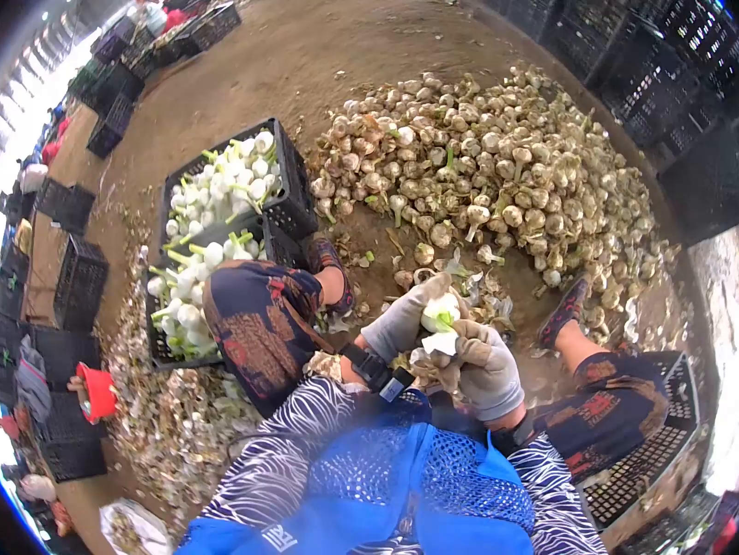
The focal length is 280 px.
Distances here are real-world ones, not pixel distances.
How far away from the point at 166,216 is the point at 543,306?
1.139 m

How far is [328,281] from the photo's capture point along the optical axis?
25.57 inches

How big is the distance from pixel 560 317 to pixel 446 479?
559mm

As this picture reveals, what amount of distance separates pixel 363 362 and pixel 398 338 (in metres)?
0.055

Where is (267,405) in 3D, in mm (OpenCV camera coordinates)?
(-147, 181, 356)

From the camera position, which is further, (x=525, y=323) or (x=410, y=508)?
(x=525, y=323)

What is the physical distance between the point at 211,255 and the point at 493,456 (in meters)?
0.672

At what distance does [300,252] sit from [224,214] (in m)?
0.248

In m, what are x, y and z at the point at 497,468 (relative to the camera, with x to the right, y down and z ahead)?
(0.140, 0.215, 0.242)

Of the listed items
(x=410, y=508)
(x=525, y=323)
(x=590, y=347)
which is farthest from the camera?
(x=525, y=323)

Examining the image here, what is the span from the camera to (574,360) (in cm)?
46.9

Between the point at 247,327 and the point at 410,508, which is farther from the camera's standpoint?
the point at 247,327

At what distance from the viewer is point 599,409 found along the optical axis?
269 millimetres

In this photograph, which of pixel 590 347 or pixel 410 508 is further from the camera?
pixel 590 347

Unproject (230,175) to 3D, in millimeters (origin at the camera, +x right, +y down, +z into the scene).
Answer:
(-354, -257, 626)

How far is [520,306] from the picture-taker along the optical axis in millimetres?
691

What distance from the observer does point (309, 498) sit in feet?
0.638

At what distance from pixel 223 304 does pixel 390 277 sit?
51.1cm

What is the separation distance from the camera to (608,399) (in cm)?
27.0

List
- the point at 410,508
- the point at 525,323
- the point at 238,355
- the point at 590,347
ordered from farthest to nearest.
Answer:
the point at 525,323 → the point at 590,347 → the point at 238,355 → the point at 410,508

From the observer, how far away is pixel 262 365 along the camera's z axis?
1.133 ft

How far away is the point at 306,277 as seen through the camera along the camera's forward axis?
1.739 feet

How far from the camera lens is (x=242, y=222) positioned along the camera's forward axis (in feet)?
2.076
